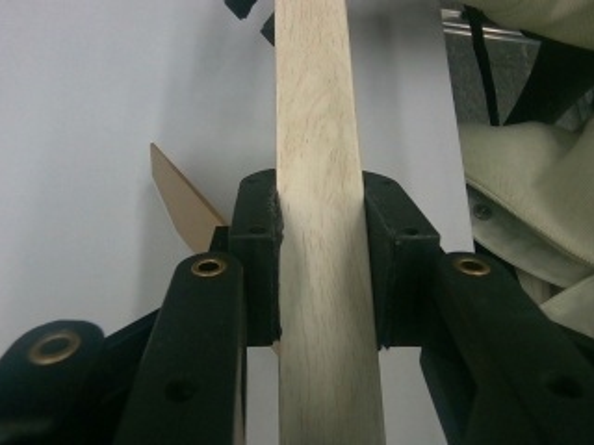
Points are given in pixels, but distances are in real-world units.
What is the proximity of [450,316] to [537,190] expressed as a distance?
35.1 centimetres

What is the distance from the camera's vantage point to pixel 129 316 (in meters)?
0.261

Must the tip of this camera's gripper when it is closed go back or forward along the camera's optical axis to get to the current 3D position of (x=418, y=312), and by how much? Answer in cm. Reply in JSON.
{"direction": "back", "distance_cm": 2.1}

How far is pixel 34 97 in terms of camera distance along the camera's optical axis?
11.94 inches

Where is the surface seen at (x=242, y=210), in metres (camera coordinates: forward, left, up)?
(0.093, 0.013, 0.003)

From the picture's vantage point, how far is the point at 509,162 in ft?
1.238

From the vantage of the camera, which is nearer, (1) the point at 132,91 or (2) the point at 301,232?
(2) the point at 301,232

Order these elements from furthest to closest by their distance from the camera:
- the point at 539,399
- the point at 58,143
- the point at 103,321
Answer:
the point at 58,143 → the point at 103,321 → the point at 539,399

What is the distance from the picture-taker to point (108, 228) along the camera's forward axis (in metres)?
0.278

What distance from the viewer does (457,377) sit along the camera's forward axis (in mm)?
70

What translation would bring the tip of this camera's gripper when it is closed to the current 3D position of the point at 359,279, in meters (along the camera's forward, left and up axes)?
(-0.015, -0.011, -0.018)

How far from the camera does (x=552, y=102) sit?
45.5 centimetres

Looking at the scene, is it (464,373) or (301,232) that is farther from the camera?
(301,232)

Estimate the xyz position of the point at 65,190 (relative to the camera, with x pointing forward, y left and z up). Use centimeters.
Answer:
(28.3, 16.5, 2.3)

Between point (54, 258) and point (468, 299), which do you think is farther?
point (54, 258)

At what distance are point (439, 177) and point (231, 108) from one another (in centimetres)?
17.5

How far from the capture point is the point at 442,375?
0.248ft

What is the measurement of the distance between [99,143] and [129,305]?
12.5 cm

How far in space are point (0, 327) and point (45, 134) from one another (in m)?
0.140

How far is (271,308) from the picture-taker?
8.6 cm

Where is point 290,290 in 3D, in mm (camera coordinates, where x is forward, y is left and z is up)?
(92, 2, -15)

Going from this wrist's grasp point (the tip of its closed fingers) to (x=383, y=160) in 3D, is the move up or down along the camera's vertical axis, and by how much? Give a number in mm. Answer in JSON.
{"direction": "up", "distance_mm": 45}

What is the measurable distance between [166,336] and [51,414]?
0.017 metres

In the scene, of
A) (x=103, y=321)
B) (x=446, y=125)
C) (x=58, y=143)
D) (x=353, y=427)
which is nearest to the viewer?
(x=353, y=427)

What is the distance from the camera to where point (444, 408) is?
0.073m

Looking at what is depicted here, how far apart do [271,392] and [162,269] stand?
0.358 ft

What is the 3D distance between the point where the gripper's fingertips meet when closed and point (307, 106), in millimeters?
28
